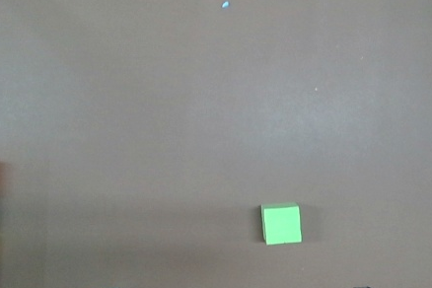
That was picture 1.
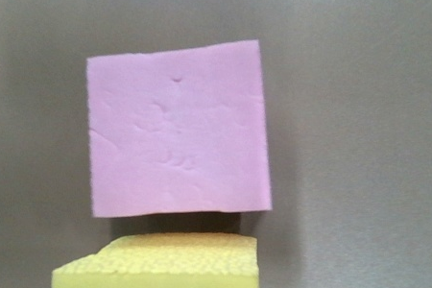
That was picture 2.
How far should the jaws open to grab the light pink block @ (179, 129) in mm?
about 64 mm
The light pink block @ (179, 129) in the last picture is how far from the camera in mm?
about 132 mm
